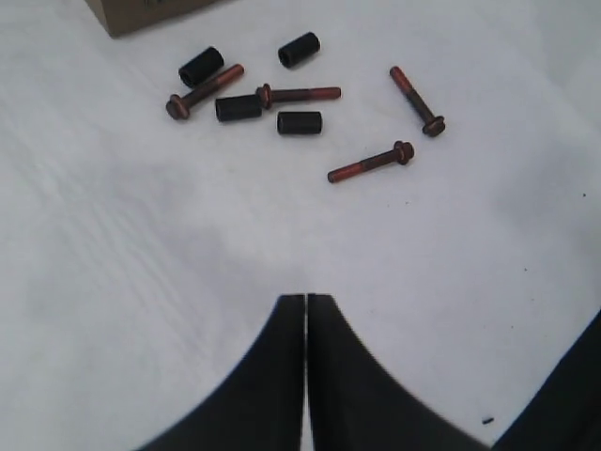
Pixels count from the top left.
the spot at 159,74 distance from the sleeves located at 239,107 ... 7.3cm
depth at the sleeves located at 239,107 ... 36.2cm
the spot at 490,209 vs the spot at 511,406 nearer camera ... The spot at 511,406
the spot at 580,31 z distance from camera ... 48.2cm
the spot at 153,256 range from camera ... 31.7cm
